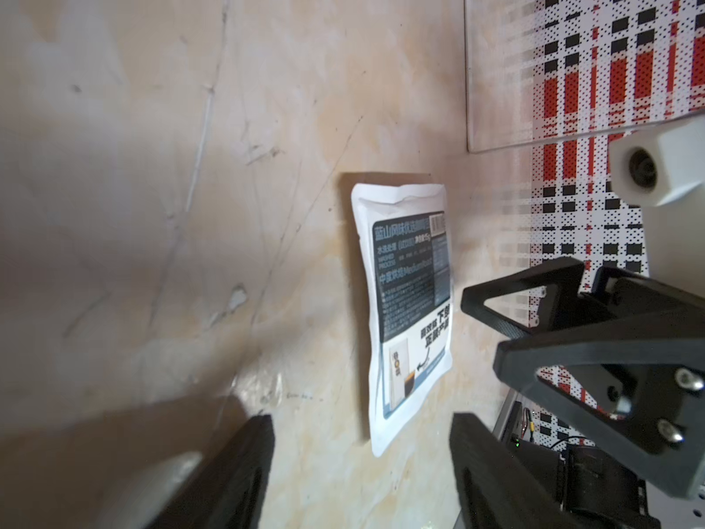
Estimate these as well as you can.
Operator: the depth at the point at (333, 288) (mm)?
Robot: Its depth is about 126mm.
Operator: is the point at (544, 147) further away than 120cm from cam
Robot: no
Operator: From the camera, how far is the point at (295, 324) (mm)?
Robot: About 111mm.
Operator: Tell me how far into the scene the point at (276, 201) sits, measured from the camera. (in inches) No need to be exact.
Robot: 4in.
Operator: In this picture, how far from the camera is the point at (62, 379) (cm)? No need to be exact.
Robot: Estimated at 6cm.
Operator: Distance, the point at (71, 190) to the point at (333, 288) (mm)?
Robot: Estimated: 84mm.
